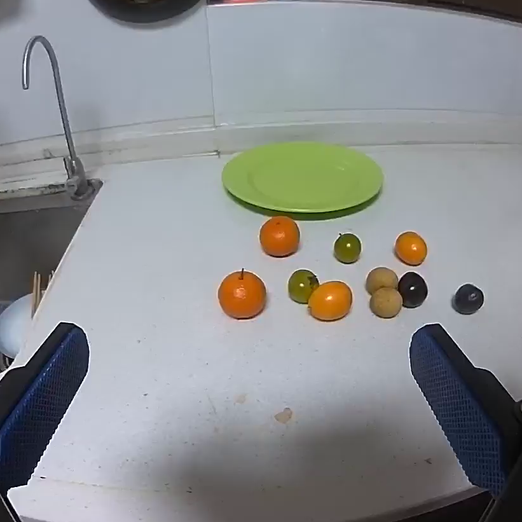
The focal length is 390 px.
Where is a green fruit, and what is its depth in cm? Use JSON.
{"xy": [304, 281], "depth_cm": 32.5}
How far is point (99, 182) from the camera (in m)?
0.581
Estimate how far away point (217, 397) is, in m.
0.255
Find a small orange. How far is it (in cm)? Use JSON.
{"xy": [280, 233], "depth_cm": 38.1}
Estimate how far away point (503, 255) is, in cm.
36.8
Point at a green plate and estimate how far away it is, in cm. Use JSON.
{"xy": [297, 178], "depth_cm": 54.1}
